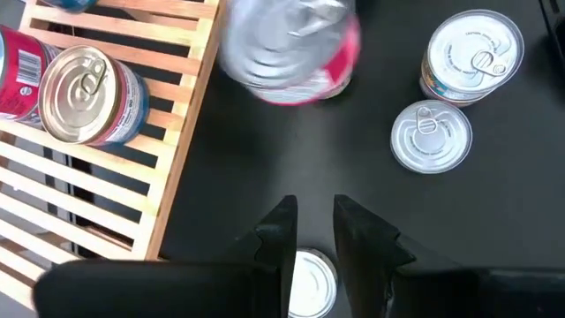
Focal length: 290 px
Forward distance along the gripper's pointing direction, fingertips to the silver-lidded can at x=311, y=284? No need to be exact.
Approximately 18 centimeters.
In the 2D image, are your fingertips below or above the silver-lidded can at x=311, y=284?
Above.
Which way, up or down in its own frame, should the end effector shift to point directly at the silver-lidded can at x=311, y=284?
Down.
